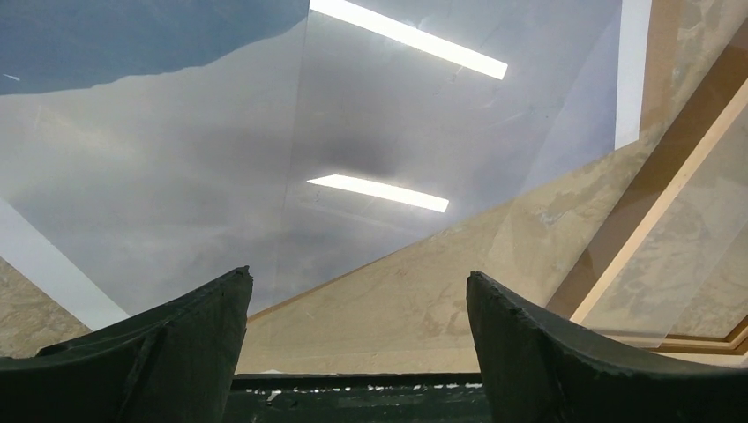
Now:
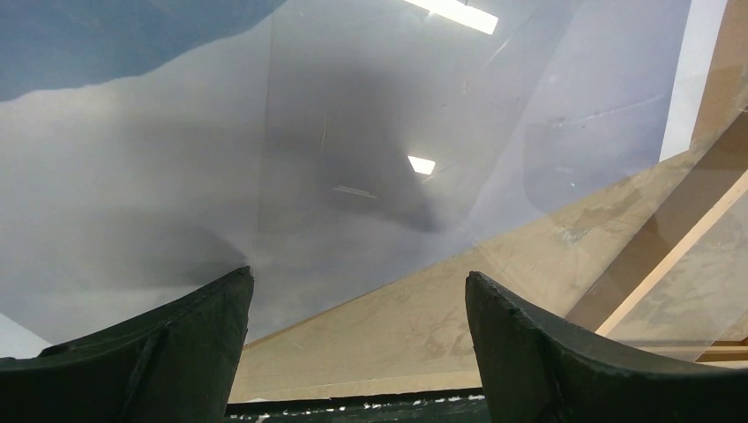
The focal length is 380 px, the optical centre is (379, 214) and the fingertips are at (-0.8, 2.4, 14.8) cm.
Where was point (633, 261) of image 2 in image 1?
[604, 244]
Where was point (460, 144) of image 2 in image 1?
[446, 129]
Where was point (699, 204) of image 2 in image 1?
[653, 188]
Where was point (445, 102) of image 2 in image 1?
[432, 94]
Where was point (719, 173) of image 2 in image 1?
[667, 160]
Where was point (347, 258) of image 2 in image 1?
[353, 230]
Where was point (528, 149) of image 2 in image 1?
[502, 134]
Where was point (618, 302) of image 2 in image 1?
[591, 285]
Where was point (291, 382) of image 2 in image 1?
[303, 353]
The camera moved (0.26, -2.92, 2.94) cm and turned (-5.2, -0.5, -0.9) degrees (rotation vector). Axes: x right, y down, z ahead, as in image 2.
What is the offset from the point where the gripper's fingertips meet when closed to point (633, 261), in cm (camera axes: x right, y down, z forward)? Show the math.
Same point in image 1: (604, 244)
Lens distortion: small
Corrected for the turn = (604, 244) rotated by (5.2, 0.5, 0.9) degrees = (607, 213)
Shift in y = 213 - 261 = -48 px
Pixels from centre = 213 - 214 = -1 px
Depth = (focal length * move down - pixels from centre * move ahead) / shift = (380 * (-2.92) - (-1) * 2.94) / (-48) = (-1109.6 - (-2.94)) / (-48) = -1106.66 / (-48) = 23.1 cm
Right of the camera ~ 15.6 cm
Down from the camera ~ 2.9 cm
From the fingertips = (right, down, depth) - fingertips = (15.6, 2.9, 23.1) - (-0.8, 2.4, 14.8) = (16.4, 0.5, 8.3) cm
Between the fingers? no
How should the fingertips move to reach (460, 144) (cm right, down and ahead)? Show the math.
Same point in image 1: (446, 129)
Lens distortion: small
Corrected for the turn = (446, 129) rotated by (5.2, 0.5, 0.9) degrees = (453, 93)
Shift in y = 93 - 144 = -51 px
Pixels from centre = 93 - 214 = -121 px
Depth = (focal length * move down - pixels from centre * move ahead) / shift = (380 * (-2.92) - (-121) * 2.94) / (-51) = (-1109.6 - (-355.74)) / (-51) = -753.86 / (-51) = 14.8 cm
Right of the camera = (x - centre x) * depth / focal length = (460 - 379) * 14.8 / 380 = 3.2 cm
Down from the camera = (y - centre y) * depth / focal length = (144 - 214) * 14.8 / 380 = -2.7 cm
From the fingertips = (right, down, depth) - fingertips = (3.2, -2.7, 14.8) - (-0.8, 2.4, 14.8) = (4.0, -5.1, 0.0) cm
Between the fingers? no
